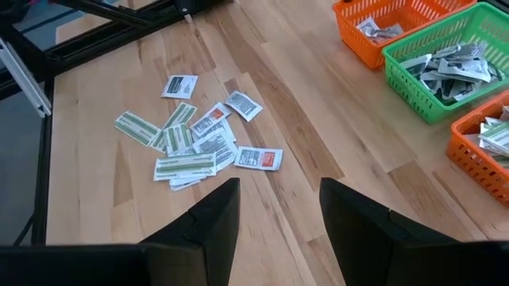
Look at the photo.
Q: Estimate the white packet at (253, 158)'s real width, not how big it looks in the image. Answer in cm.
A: about 2.8 cm
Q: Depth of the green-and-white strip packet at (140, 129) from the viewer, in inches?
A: about 16.3 in
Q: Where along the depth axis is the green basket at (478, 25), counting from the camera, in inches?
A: about 13.4 in
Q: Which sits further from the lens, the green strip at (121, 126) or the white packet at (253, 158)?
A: the green strip
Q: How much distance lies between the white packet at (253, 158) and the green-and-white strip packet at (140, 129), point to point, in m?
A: about 0.200 m
